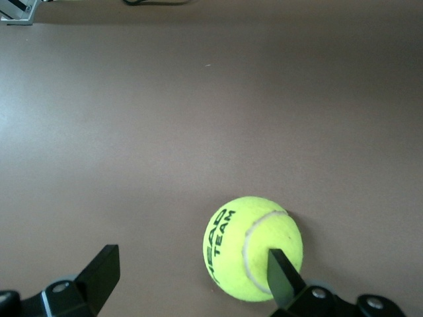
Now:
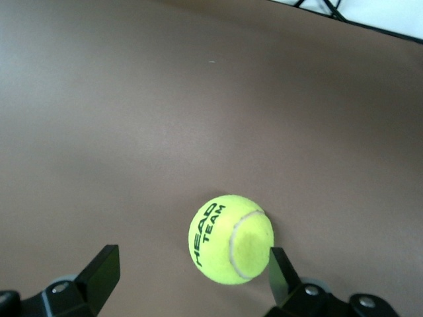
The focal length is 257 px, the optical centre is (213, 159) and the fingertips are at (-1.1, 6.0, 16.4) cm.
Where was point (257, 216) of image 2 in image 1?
[274, 217]
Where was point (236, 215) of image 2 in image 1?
[247, 221]
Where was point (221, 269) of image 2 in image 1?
[238, 285]
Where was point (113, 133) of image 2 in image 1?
[123, 157]
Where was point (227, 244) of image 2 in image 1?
[240, 256]
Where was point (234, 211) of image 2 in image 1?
[245, 216]
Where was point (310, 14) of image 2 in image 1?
out of view
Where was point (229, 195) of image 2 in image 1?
[242, 197]
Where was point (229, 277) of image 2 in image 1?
[251, 294]
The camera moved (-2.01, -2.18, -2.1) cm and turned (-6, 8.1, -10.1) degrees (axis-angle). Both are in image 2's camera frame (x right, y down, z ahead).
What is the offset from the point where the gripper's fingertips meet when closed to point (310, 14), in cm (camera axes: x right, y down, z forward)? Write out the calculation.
In image 1: out of view, so can't triangulate
Estimated depth ≈ 25.2 cm
Right of the camera ≈ 9.7 cm
Down from the camera ≈ -14.5 cm
From the fingertips = (right, down, depth) − fingertips = (9.7, -14.5, 25.2) − (-1.1, 6.0, 16.4) = (10.8, -20.5, 8.8) cm
Is that point where the fingertips would close? no
